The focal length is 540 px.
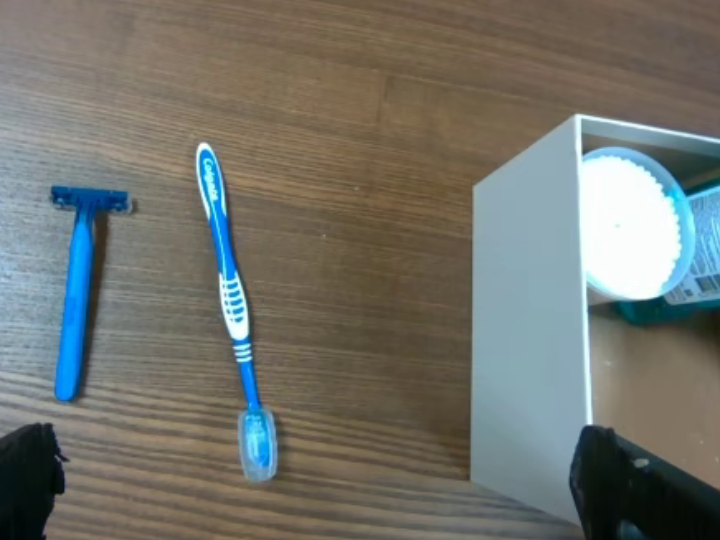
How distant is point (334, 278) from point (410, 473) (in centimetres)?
11.9

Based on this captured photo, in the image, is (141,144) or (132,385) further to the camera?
(141,144)

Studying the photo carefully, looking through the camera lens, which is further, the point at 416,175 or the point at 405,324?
the point at 416,175

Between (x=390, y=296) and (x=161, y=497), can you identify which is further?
(x=390, y=296)

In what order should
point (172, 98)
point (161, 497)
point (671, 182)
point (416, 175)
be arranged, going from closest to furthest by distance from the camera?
1. point (161, 497)
2. point (671, 182)
3. point (172, 98)
4. point (416, 175)

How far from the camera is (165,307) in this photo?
0.946 ft

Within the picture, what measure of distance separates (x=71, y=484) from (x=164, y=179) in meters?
0.170

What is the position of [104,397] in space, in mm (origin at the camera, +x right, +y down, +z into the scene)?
(-134, 67, 271)

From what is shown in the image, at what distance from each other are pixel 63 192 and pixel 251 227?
0.103 meters

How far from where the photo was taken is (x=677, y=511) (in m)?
0.072

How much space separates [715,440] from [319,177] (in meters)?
0.310

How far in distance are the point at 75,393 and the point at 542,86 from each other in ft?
1.176

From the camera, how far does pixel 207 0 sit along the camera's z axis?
1.086 ft

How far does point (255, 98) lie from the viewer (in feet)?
1.073

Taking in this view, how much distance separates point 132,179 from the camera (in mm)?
297

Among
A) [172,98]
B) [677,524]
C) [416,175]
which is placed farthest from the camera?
[416,175]

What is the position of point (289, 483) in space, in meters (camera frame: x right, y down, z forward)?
(-0.038, 0.116, 0.290)

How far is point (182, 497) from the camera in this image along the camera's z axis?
273mm

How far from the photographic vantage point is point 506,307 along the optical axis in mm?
299

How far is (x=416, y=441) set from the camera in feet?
1.029

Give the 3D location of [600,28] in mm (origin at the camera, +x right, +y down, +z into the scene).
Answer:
(181, -182, 415)

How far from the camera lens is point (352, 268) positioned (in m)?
0.323

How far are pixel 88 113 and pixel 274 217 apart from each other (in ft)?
0.405
